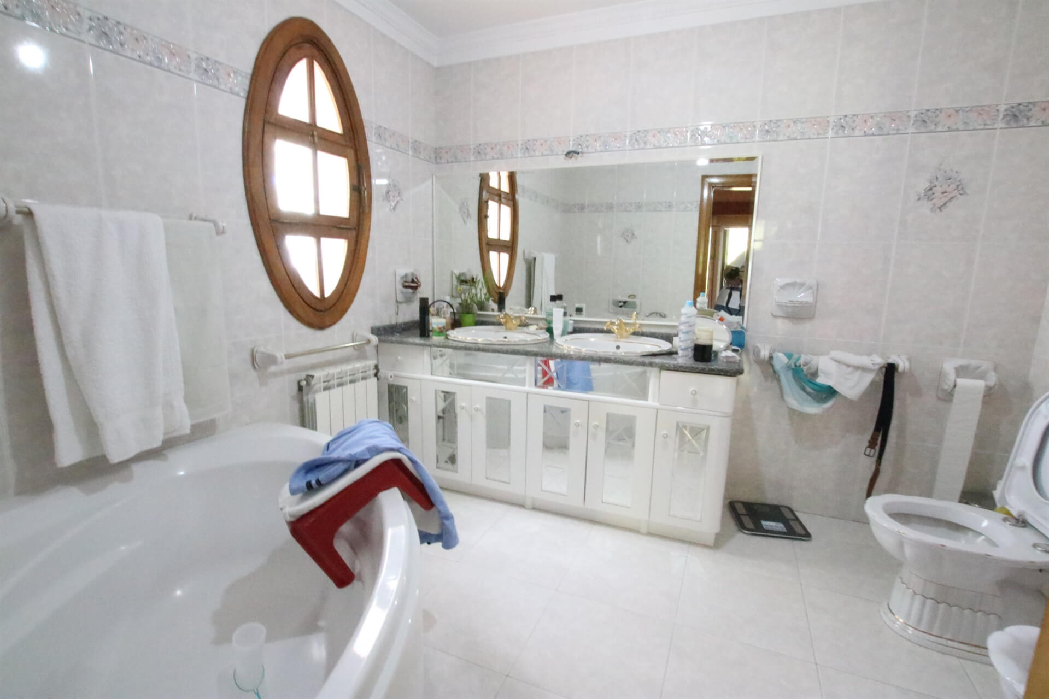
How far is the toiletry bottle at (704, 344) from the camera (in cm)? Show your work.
Opposite edges: (704, 327), (702, 362)
Physical span ~ 14.6 cm
Apparent span = sqrt((704 - 702)**2 + (362 - 327)**2) = 35 px
Focal length ~ 470 px
Distance = focal length * physical span / apparent span = 470 * 14.6 / 35 = 196.1 cm
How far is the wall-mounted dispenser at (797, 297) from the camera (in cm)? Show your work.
Opposite edges: (773, 298), (816, 298)
Physical span ~ 20.1 cm
Apparent span = 816 - 773 = 43 px
Distance = focal length * physical span / apparent span = 470 * 20.1 / 43 = 219.7 cm
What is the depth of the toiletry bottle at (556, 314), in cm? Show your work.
Opposite edges: (557, 294), (559, 337)
Physical span ~ 22.2 cm
Apparent span = sqrt((559 - 557)**2 + (337 - 294)**2) = 43 px
Distance = focal length * physical span / apparent span = 470 * 22.2 / 43 = 242.7 cm
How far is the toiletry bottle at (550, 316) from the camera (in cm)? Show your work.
Opposite edges: (556, 294), (550, 337)
Physical span ~ 24.0 cm
Apparent span = sqrt((556 - 550)**2 + (337 - 294)**2) = 43 px
Distance = focal length * physical span / apparent span = 470 * 24.0 / 43 = 262.3 cm
